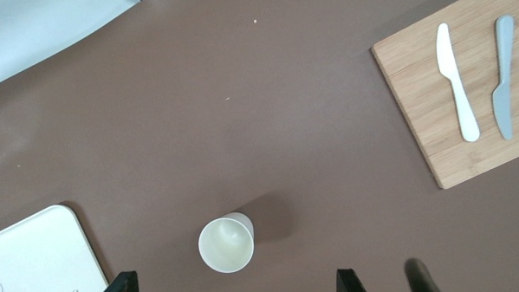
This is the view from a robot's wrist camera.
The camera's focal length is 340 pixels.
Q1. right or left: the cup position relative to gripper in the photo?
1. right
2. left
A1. 2. left

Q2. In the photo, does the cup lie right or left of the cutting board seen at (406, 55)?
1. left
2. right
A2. 1. left

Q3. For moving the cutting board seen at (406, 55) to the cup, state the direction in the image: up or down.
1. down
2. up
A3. 1. down

